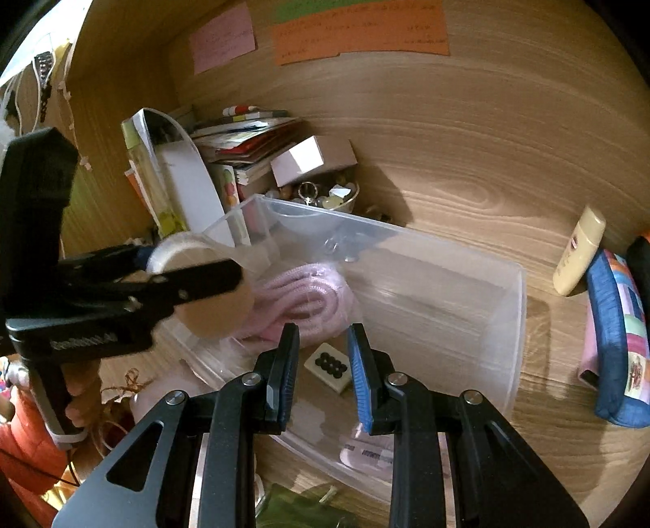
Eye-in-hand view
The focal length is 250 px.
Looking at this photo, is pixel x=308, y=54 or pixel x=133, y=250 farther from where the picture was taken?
pixel x=308, y=54

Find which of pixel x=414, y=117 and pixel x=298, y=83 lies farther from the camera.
pixel x=298, y=83

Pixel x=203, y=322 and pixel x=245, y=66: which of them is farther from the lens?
pixel x=245, y=66

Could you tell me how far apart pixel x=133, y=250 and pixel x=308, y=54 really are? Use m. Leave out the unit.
0.275

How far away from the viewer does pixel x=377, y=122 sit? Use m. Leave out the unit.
0.240

